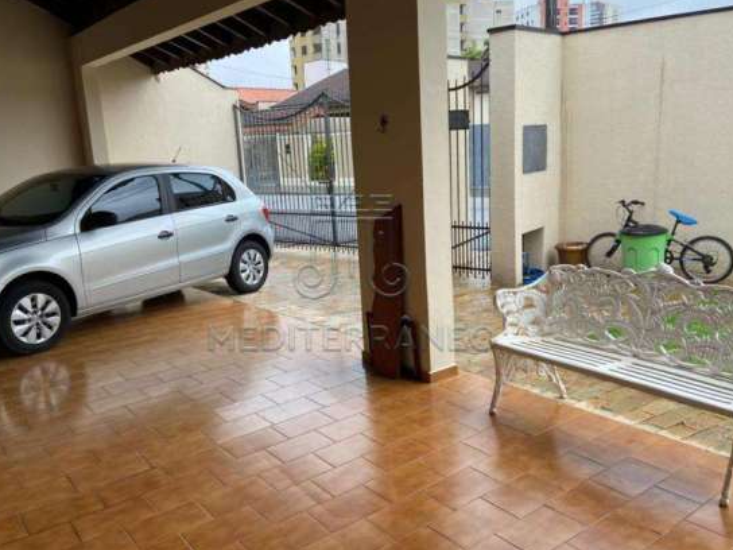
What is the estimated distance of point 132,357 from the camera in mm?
4900

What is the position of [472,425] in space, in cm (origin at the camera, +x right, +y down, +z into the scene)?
(58, 83, 346)

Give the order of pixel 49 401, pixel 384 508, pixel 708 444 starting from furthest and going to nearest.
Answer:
1. pixel 49 401
2. pixel 708 444
3. pixel 384 508

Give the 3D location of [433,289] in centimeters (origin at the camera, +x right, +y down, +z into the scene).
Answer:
(42, 9, 397)

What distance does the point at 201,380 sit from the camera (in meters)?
4.33

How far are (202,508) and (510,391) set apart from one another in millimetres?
1990

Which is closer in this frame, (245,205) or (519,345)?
(519,345)

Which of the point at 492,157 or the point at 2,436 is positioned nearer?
the point at 2,436

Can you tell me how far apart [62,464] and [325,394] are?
1536 mm

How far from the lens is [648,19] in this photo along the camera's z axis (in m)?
7.19

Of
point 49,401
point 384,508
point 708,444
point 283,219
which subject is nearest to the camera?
point 384,508

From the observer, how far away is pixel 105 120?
8.29 meters

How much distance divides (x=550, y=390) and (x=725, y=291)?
1.40m

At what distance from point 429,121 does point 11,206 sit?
4.19 meters

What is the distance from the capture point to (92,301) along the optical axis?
5344 millimetres

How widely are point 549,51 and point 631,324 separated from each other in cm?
525

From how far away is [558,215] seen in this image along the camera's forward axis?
320 inches

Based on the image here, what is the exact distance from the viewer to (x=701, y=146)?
7.14m

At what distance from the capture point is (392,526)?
258 cm

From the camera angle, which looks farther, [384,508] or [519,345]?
[519,345]

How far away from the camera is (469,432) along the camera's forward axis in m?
3.38

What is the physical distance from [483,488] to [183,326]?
11.9 feet

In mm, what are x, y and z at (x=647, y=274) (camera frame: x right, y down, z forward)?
(1357, -3, 3061)
